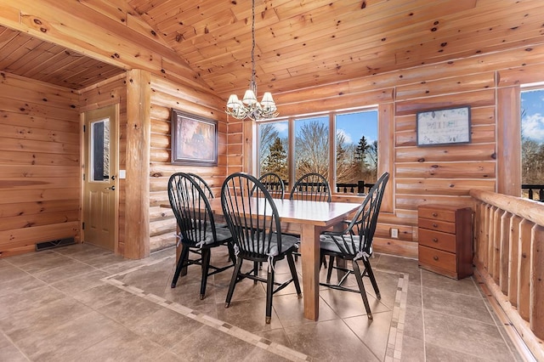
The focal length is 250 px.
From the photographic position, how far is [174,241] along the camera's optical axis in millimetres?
3795

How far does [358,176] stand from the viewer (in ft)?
12.9

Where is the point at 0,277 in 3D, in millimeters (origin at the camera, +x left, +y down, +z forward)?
(2869, 1019, 2668)

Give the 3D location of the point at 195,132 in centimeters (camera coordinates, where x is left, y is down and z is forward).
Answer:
(126, -80, 413)

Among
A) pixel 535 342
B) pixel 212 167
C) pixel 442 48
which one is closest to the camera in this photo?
pixel 535 342

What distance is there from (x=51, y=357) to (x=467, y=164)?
164 inches

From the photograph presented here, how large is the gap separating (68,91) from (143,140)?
1.98m

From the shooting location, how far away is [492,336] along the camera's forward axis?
170 centimetres

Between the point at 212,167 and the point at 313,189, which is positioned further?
the point at 212,167

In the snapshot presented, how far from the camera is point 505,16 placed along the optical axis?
2.51m

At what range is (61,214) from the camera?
396 centimetres

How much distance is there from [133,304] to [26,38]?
3.01 metres

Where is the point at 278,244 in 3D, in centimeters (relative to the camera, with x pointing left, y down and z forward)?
(-5, 47, 189)

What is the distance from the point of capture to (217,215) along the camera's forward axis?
232cm

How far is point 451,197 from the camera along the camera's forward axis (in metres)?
3.13

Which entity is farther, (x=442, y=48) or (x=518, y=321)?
(x=442, y=48)

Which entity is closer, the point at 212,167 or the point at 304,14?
the point at 304,14

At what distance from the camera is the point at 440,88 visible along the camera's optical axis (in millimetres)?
3162

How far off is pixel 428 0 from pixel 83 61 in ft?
13.0

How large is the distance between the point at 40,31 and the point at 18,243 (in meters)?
2.86

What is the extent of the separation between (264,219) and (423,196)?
2507 millimetres

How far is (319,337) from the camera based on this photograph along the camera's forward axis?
66.4 inches

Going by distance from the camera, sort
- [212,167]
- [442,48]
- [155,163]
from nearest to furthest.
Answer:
1. [442,48]
2. [155,163]
3. [212,167]
